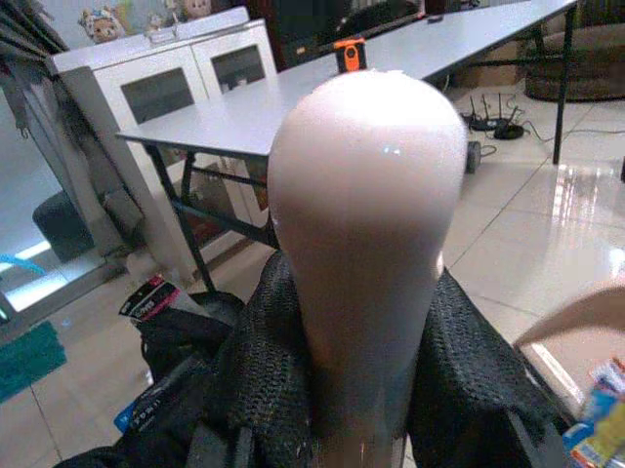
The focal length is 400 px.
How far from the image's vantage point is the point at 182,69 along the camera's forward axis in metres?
1.246

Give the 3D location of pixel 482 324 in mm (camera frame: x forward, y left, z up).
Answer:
(64, -27, -14)

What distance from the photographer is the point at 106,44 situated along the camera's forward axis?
110.3 centimetres

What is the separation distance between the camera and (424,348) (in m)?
0.062

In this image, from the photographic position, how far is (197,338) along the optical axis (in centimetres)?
84.4

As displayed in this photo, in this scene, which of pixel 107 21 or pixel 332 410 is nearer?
pixel 332 410

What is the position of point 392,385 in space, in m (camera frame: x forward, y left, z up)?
(0.063, -0.012, -0.024)

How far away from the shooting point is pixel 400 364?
0.061 m

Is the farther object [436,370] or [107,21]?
[107,21]

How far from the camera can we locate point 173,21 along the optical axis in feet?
4.724

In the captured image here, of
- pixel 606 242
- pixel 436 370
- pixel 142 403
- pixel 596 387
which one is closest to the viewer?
pixel 436 370

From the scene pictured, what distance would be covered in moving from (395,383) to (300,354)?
16 millimetres

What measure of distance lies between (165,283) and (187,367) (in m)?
0.193

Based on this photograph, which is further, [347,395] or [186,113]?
[186,113]

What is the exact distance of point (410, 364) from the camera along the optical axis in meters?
0.062

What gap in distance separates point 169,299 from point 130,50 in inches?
29.70

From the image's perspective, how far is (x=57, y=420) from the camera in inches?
40.78

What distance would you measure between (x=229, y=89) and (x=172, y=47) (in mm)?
235

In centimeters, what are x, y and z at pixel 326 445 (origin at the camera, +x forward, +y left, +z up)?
(7.6, -0.2, -4.0)

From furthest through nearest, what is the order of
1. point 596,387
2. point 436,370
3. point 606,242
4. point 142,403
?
point 606,242 > point 142,403 > point 596,387 > point 436,370

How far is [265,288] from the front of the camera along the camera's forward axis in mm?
68

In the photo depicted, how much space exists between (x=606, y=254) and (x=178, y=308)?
1131 mm

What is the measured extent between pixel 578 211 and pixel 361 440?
1468 millimetres
